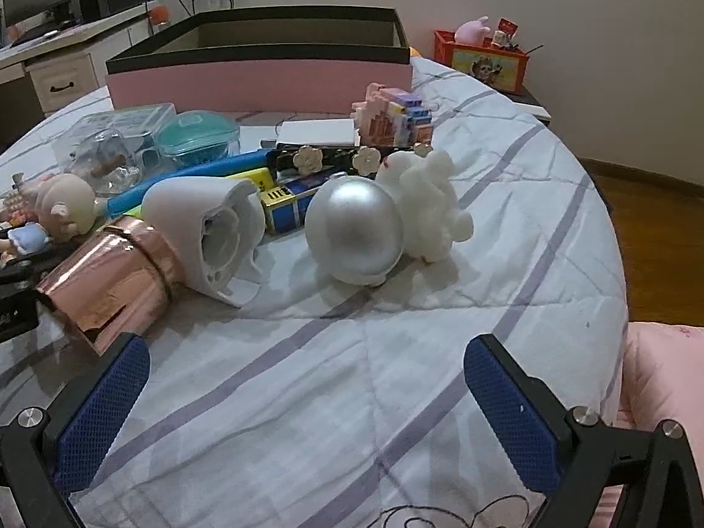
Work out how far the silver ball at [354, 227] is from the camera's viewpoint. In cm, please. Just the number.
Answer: 14.7
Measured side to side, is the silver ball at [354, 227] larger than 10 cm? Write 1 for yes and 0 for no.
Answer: 0
